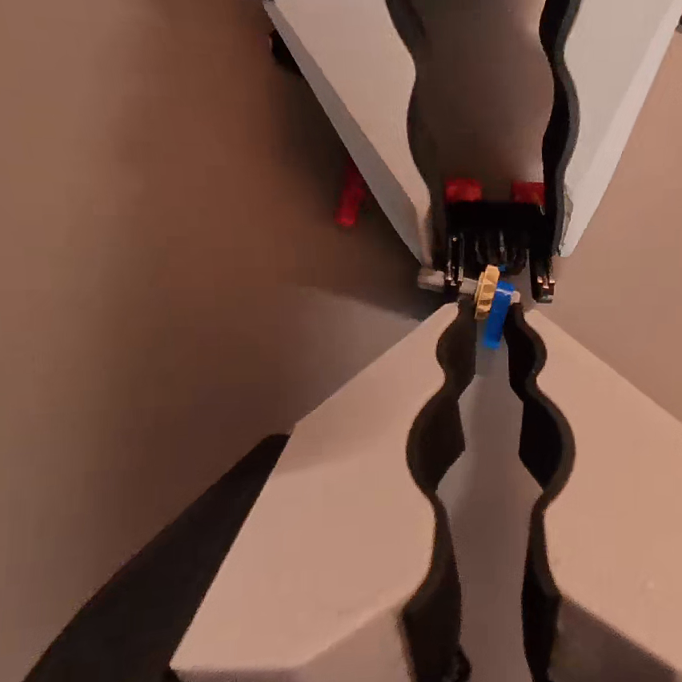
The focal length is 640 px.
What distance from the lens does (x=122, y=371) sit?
15.0 centimetres

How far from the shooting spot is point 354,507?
3.25 inches

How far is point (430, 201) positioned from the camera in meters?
0.127

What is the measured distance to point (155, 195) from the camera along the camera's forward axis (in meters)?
0.155

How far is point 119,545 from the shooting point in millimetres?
145

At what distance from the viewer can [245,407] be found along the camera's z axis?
0.148 metres
